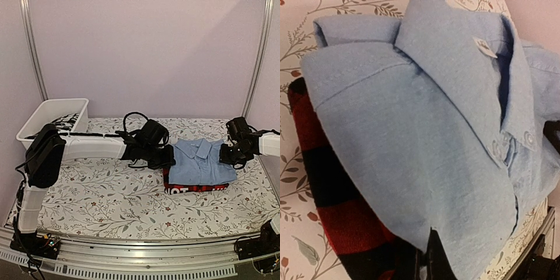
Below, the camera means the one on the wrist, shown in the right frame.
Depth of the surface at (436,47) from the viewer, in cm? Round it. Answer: 11 centimeters
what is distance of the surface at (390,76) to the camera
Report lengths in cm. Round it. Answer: 9 centimeters
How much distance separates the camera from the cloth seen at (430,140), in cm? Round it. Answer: 11 centimeters
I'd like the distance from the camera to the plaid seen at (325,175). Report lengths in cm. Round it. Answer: 11 centimeters
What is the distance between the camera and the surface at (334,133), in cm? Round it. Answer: 8 centimeters
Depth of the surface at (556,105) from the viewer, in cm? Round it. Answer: 20 centimeters
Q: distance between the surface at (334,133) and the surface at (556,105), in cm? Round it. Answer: 24 centimeters
